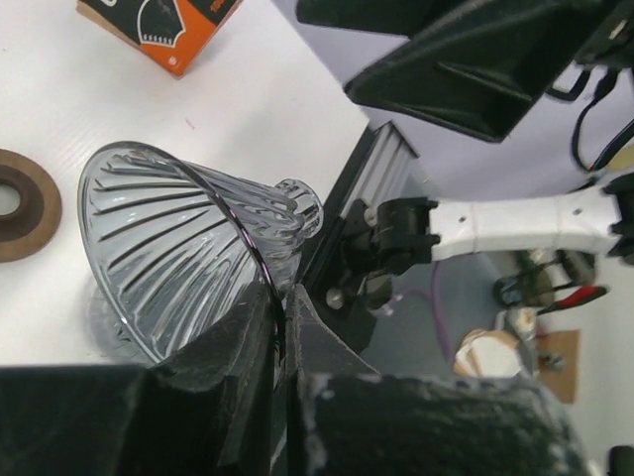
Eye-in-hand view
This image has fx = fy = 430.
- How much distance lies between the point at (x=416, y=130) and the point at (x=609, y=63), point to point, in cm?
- about 57.2 cm
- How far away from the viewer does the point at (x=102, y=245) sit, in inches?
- about 7.2 in
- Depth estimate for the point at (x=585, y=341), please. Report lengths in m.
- about 2.386 m
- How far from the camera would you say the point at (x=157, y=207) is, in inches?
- about 7.0 in
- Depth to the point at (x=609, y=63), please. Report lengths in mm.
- about 242 mm
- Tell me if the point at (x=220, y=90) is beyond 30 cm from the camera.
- yes
